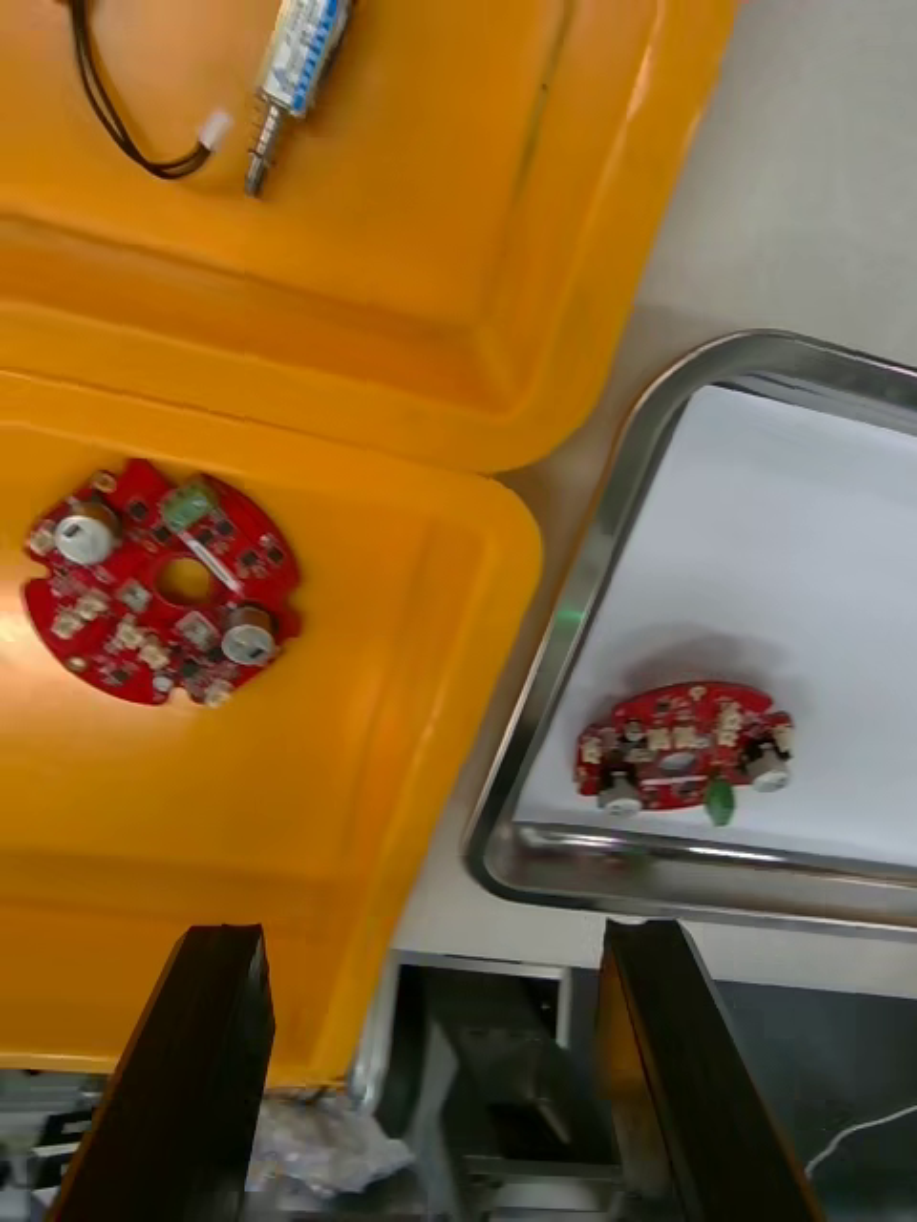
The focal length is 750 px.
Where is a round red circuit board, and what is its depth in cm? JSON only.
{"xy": [106, 600], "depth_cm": 25.8}
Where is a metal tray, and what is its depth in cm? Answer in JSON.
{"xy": [635, 871], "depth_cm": 35.2}
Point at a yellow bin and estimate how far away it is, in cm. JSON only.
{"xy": [459, 243], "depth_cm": 21.9}
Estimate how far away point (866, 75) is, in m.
0.205
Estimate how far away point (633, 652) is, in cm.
30.1
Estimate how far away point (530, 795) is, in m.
0.342
